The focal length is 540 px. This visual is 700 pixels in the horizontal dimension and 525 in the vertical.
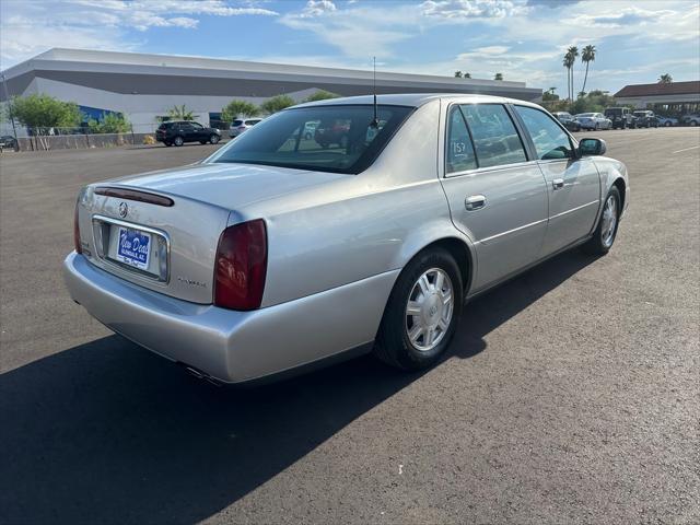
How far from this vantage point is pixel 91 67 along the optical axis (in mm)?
56000

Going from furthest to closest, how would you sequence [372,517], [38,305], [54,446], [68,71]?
1. [68,71]
2. [38,305]
3. [54,446]
4. [372,517]

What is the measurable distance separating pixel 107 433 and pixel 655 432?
279 cm

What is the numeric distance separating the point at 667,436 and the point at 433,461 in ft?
3.94

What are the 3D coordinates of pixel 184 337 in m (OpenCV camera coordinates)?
(-0.75, 0.34, 2.47)

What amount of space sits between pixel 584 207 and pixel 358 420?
323 centimetres

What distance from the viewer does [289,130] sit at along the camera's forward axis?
12.5 ft

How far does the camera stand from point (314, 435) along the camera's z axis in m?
2.79

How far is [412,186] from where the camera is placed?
3.14 meters

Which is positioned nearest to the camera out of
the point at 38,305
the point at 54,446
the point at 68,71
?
the point at 54,446

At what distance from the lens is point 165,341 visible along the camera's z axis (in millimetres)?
2578

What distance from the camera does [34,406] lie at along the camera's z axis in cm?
307

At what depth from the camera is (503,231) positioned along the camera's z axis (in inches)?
150

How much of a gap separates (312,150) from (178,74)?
64.2m

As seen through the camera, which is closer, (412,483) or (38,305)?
(412,483)

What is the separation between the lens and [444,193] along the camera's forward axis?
3.32 metres

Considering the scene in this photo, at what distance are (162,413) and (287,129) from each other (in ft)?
6.70

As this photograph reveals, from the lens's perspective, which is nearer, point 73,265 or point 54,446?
point 54,446

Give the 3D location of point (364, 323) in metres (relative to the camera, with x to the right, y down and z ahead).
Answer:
(0.08, 0.32, 2.89)

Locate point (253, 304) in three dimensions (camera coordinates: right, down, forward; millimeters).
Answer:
(-430, 187, 2418)

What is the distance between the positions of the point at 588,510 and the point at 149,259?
2304mm

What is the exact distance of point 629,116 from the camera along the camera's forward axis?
52.7 m

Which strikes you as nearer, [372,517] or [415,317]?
[372,517]
